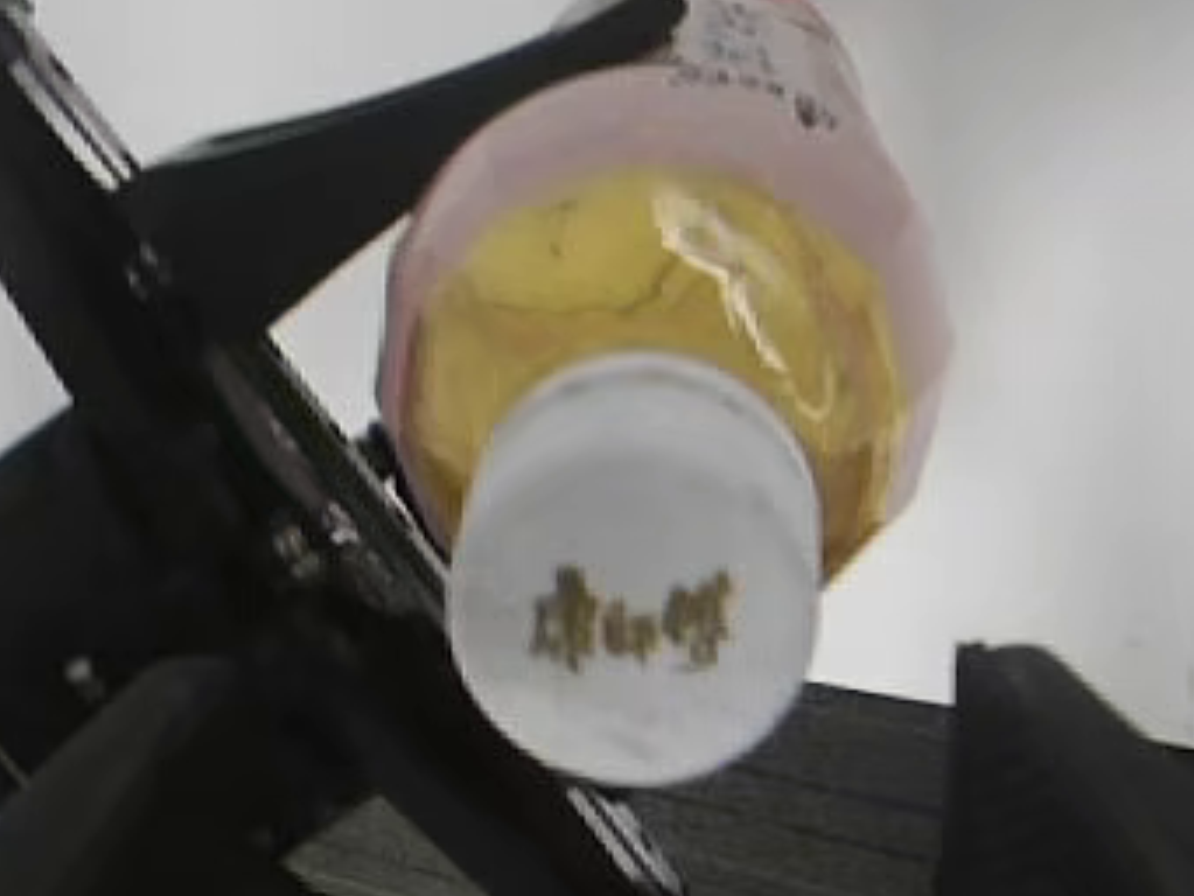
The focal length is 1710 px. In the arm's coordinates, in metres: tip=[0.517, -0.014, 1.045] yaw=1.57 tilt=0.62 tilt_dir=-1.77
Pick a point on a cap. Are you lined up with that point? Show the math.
Cap: at (639, 572)
Going straight down, the gripper lands at: (673, 719)
Gap right in the image ~ -0.003 m
Gap up in the image ~ 0.011 m
Image right, in the arm's axes = (cos(yaw), sin(yaw)) = (cos(1.57), sin(1.57)) = (0.001, 1.000)
Image up, in the arm's axes = (-sin(yaw), cos(yaw)) = (-1.000, 0.001)
Move = gap right * image right + gap up * image up = -0.003 * (0.001, 1.000) + 0.011 * (-1.000, 0.001) = (-0.011, -0.003) m
Target = tip + move = (0.517, -0.014) + (-0.011, -0.003) = (0.506, -0.017) m
Length of the move = sqrt((-0.011)**2 + (-0.003)**2) = 0.011 m
Lined up (within 0.02 m)? 0.011 < 0.02, so yes
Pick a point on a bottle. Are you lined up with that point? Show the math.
Bottle: at (681, 323)
Going straight down, the gripper lands at: (673, 719)
Gap right in the image ~ -0.015 m
Gap up in the image ~ 0.023 m
Image right, in the arm's axes = (cos(yaw), sin(yaw)) = (cos(1.57), sin(1.57)) = (0.001, 1.000)
Image up, in the arm's axes = (-sin(yaw), cos(yaw)) = (-1.000, 0.001)
Move = gap right * image right + gap up * image up = -0.015 * (0.001, 1.000) + 0.023 * (-1.000, 0.001) = (-0.023, -0.015) m
Target = tip + move = (0.517, -0.014) + (-0.023, -0.015) = (0.494, -0.029) m
Length of the move = sqrt((-0.023)**2 + (-0.015)**2) = 0.027 m
Lined up (within 0.02 m)? 0.027 >= 0.02, so no
